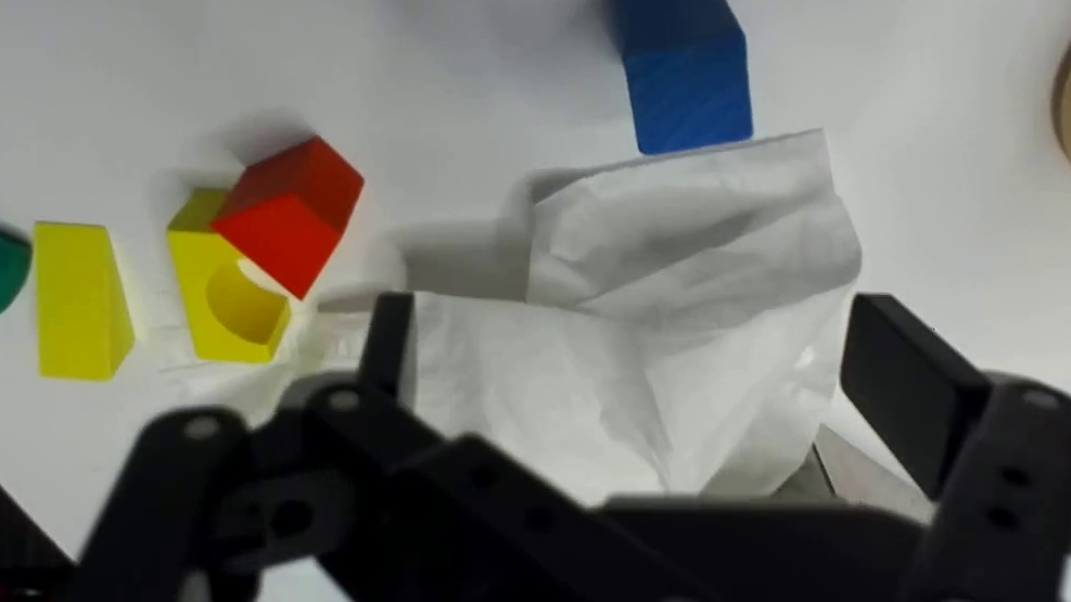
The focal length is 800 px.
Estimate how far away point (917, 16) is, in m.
0.241
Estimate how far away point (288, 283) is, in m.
0.262
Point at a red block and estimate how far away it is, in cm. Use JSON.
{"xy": [294, 208], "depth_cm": 24.9}
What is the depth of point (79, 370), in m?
0.317
